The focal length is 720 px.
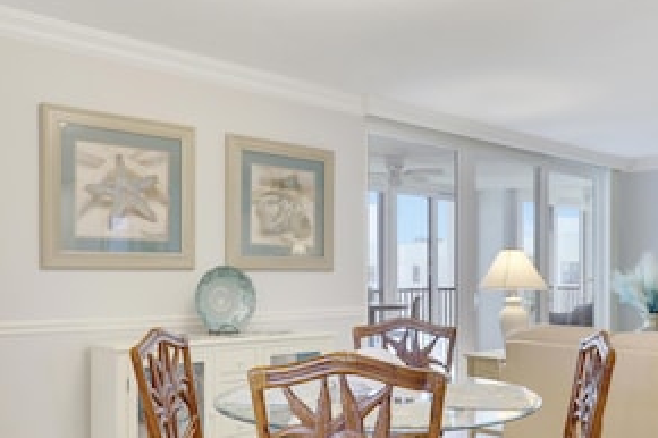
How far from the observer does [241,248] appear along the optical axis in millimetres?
4316

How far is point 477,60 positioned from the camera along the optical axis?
4059mm

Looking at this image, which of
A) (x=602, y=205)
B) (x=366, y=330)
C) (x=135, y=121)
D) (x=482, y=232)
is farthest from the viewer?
(x=602, y=205)

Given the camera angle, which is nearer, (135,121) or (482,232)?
(135,121)

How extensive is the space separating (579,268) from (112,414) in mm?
4985

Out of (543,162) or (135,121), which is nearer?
(135,121)

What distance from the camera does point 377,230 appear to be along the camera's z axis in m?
5.69

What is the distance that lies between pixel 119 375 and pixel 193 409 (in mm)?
958

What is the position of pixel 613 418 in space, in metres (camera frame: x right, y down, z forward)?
(1.45, 1.01, 3.48)

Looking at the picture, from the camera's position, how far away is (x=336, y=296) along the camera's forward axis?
189 inches

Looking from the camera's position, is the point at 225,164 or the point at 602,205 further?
the point at 602,205

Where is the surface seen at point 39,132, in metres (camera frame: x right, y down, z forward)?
(-1.36, -0.39, 3.65)

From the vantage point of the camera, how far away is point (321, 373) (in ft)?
5.40

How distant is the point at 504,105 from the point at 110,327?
302cm

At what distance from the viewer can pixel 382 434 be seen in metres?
1.72

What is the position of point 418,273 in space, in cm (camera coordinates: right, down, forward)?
(74, 45, 580)

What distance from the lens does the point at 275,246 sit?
14.7ft

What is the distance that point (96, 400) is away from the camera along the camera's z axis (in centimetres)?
362

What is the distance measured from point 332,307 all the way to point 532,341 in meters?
1.39

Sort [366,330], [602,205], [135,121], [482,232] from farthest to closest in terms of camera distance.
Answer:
1. [602,205]
2. [482,232]
3. [135,121]
4. [366,330]

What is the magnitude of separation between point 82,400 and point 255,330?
104cm

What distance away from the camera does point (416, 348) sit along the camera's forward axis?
3.26 meters

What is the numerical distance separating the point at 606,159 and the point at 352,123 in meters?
3.28
